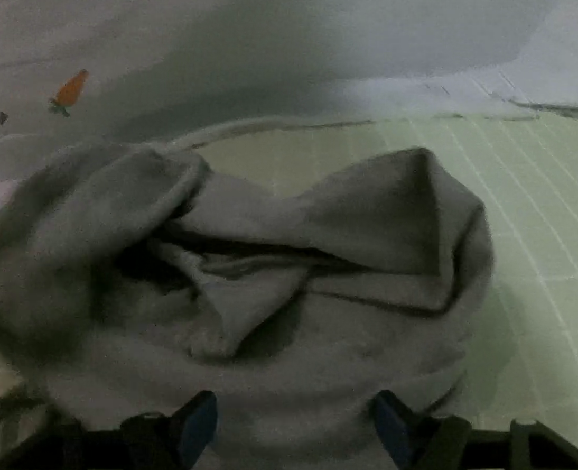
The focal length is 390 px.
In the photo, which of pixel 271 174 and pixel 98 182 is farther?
pixel 271 174

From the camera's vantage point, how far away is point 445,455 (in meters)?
0.067

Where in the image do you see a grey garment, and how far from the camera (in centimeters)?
[270,273], 19.9 centimeters

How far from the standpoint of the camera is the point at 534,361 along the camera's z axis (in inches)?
7.14

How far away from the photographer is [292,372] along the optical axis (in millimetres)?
166

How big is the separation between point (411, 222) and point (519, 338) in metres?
0.100

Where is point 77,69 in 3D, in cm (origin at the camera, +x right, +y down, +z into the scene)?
(-24.4, -20.6, 38.9)

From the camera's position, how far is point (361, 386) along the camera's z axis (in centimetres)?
15.8

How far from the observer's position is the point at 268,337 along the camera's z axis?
186mm

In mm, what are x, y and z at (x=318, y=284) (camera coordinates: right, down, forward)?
(15, 25, 198)

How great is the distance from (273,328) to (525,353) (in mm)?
143

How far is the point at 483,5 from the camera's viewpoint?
368 mm

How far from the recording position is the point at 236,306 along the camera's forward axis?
0.179 meters

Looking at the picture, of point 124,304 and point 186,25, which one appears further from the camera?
point 186,25

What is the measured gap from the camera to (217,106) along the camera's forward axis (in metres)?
0.454

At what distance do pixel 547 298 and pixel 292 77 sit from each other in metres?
0.353

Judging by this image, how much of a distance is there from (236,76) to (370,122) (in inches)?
6.31

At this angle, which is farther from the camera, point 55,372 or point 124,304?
point 124,304
